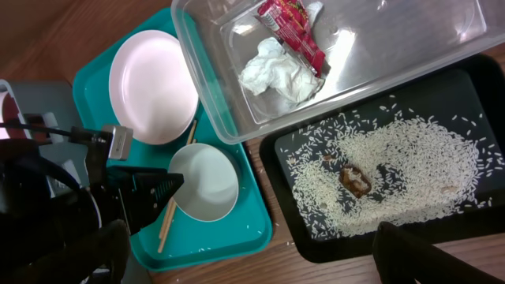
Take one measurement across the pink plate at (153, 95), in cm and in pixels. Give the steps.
Actual span ≈ 18.8 cm
Opposite edges: (132, 36), (169, 141)
Span in the image = √((169 − 132)² + (141 − 36)²) = 111 px
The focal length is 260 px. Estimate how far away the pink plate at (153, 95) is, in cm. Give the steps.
Distance = focal length × actual span ÷ span in the image = 260 × 18.8 ÷ 111 = 44.0 cm
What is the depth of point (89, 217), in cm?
28.0
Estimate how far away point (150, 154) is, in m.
0.468
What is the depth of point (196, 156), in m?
0.418
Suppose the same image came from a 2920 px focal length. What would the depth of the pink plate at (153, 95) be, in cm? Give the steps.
Distance = focal length × actual span ÷ span in the image = 2920 × 18.8 ÷ 111 = 494.6 cm
